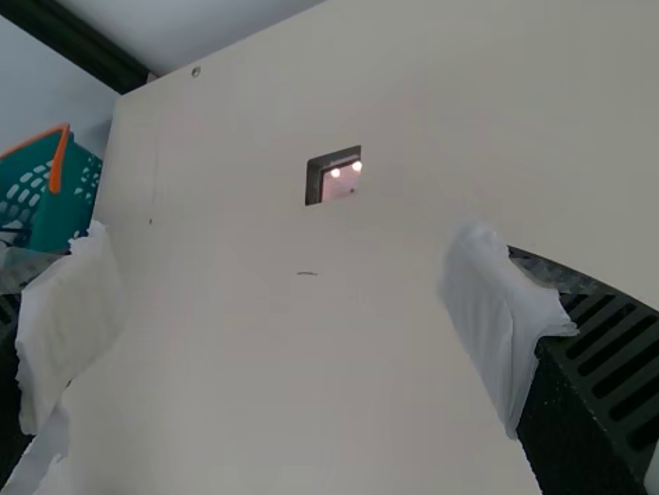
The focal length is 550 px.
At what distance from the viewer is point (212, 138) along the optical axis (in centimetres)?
65.3

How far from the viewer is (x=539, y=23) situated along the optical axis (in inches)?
18.26

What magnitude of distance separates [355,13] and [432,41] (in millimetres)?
110

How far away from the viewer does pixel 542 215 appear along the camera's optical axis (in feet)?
1.357

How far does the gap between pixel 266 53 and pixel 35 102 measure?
47.9 centimetres

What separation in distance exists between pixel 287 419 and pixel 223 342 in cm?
11.2

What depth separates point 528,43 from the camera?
463 mm

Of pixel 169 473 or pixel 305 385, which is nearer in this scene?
pixel 305 385

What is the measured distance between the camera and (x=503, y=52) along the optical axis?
1.556ft

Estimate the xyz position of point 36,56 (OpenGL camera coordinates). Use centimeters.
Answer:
(-42.7, 27.9, -78.9)

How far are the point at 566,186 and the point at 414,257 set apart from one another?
0.128 metres

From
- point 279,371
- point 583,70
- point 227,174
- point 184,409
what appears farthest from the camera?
point 227,174

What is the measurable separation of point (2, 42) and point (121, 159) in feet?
0.809

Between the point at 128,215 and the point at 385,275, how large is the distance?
38.9 centimetres

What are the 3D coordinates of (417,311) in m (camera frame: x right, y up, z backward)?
(0.071, -0.052, -0.443)

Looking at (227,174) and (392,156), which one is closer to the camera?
(392,156)

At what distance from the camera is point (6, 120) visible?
0.945 metres

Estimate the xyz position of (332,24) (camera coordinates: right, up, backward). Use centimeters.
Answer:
(0.3, 24.2, -60.0)

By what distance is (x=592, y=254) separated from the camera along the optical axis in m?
0.386

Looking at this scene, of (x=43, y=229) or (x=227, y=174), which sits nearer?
(x=227, y=174)

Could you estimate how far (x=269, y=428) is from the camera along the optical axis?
483 mm

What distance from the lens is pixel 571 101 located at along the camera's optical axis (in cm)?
42.8

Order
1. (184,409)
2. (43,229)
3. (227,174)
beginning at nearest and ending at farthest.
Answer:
(184,409) → (227,174) → (43,229)
